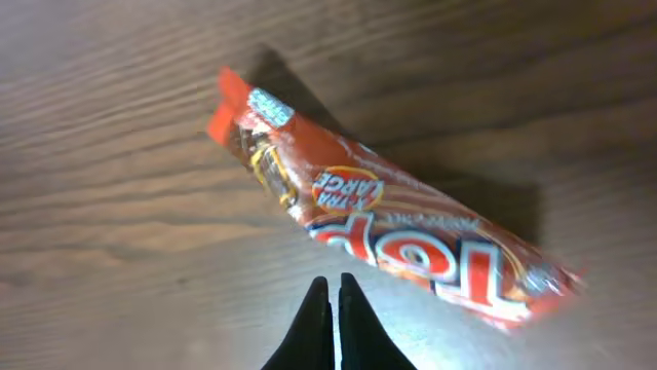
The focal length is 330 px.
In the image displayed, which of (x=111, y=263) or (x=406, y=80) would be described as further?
(x=111, y=263)

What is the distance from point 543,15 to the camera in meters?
0.150

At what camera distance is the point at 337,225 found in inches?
5.67

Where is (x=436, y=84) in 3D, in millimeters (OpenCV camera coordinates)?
(53, -47, 159)

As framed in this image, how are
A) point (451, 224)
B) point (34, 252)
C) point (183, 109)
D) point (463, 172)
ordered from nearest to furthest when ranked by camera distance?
point (451, 224)
point (463, 172)
point (183, 109)
point (34, 252)

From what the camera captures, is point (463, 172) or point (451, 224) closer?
point (451, 224)

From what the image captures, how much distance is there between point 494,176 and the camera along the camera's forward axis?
152mm

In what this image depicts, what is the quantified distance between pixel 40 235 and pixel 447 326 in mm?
248

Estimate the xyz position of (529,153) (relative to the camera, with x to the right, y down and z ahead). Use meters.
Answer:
(0.092, -0.013, 0.149)

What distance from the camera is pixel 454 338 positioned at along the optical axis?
153 mm

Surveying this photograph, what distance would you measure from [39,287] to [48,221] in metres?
0.042

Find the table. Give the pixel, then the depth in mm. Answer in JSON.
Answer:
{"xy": [103, 154], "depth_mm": 202}

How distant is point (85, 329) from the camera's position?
0.200 m

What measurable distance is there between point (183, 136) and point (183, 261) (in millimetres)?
71

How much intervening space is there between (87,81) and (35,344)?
16.9 cm

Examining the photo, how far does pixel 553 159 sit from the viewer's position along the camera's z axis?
0.147 m

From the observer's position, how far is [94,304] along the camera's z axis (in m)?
0.199

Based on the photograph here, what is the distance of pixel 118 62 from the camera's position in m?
0.202
